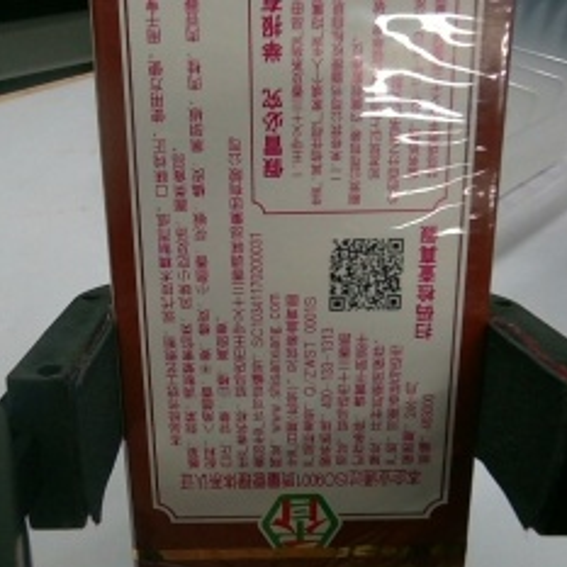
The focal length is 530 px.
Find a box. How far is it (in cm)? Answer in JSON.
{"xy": [300, 115], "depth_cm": 7.4}
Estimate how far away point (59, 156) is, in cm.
35.3
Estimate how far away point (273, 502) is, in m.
0.09
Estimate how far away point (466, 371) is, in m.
0.08
